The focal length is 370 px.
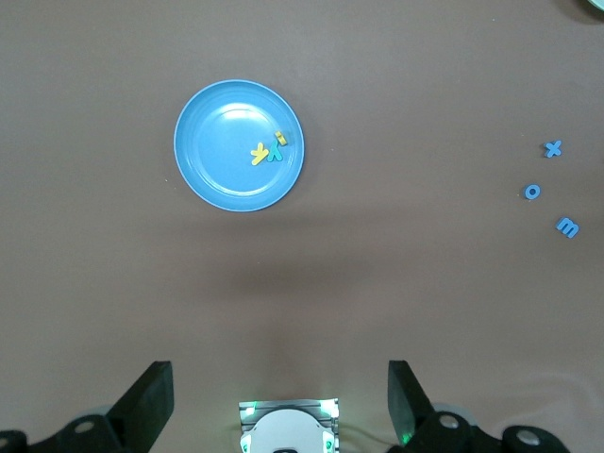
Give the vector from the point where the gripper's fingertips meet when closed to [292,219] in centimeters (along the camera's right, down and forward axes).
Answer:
(-1.1, -8.1, 45.2)

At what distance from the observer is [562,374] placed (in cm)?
72.0

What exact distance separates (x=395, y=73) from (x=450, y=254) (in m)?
0.318

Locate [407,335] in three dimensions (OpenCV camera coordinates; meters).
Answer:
(0.192, 0.196, 0.684)

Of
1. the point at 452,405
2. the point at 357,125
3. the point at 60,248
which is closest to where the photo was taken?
the point at 357,125

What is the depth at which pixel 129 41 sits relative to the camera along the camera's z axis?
0.535 metres

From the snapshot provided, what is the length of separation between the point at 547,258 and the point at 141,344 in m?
0.757

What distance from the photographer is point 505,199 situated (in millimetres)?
620

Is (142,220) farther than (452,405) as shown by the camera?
No

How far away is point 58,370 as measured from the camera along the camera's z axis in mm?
679

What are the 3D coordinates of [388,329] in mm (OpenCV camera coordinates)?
(155, 184, 680)

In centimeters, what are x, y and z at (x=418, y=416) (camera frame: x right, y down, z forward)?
(3.6, 5.8, 11.4)

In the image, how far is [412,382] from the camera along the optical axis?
12.8 cm

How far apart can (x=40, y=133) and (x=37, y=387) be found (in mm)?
475

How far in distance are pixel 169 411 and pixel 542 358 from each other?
78.4cm

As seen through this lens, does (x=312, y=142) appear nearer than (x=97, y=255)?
Yes

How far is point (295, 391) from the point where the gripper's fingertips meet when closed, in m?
0.599

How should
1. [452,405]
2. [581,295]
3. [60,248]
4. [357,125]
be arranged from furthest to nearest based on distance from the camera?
1. [452,405]
2. [581,295]
3. [60,248]
4. [357,125]

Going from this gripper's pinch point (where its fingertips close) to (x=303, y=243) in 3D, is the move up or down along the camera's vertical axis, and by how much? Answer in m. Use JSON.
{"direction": "up", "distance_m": 0.040}

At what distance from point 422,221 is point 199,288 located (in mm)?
404

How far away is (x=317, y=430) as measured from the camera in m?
0.706

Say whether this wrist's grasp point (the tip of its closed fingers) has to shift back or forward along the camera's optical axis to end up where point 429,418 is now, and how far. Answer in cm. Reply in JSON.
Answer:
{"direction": "back", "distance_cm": 5.4}

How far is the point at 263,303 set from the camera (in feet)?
2.153

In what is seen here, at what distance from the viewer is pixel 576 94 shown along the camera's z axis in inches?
22.74

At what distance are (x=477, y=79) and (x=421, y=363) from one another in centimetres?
51.2

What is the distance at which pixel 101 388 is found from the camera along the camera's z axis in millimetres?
693

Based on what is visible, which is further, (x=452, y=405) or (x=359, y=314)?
(x=452, y=405)
